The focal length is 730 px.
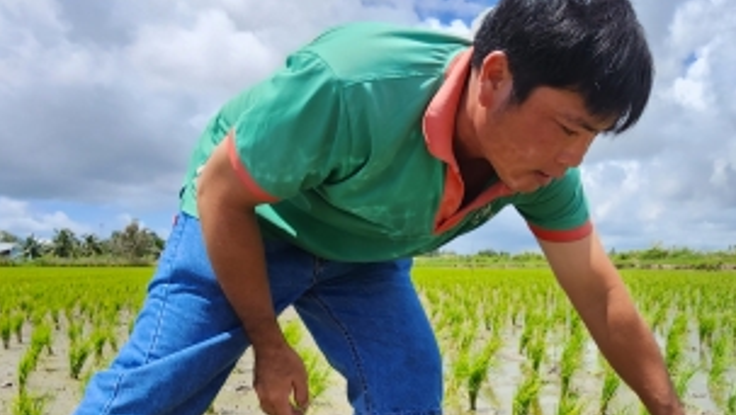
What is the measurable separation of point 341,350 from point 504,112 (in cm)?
106

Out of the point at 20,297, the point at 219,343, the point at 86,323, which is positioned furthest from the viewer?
the point at 20,297

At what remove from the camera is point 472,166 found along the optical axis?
1786mm

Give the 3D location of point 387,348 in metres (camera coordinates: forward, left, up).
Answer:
(2.23, -0.06, -0.43)

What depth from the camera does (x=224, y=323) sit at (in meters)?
1.99

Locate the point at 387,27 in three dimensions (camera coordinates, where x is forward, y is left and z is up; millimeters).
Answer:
(1749, -52, 410)

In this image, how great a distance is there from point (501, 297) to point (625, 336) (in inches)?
402

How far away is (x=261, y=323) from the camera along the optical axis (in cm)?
186

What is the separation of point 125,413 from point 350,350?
2.20ft

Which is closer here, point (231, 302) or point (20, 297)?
point (231, 302)

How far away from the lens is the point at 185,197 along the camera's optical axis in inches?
86.6

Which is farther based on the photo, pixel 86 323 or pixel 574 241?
pixel 86 323

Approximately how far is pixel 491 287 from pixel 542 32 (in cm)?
1419

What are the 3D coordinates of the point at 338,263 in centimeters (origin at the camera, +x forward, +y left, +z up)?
(222, 8, -17)

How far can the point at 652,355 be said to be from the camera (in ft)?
6.29

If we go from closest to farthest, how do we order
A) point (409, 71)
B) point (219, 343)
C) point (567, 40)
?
point (567, 40) < point (409, 71) < point (219, 343)

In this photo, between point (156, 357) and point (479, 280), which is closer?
point (156, 357)

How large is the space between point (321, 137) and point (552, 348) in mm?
5244

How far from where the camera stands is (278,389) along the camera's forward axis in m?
1.84

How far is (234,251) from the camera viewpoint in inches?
70.5

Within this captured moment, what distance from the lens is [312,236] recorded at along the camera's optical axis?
2047 millimetres

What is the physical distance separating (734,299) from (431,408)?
10806 mm

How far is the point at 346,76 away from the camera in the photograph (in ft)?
5.22
